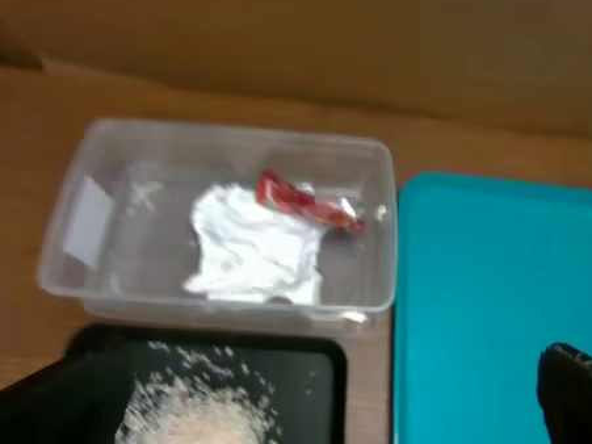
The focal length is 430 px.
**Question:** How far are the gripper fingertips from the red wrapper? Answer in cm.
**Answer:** about 41 cm

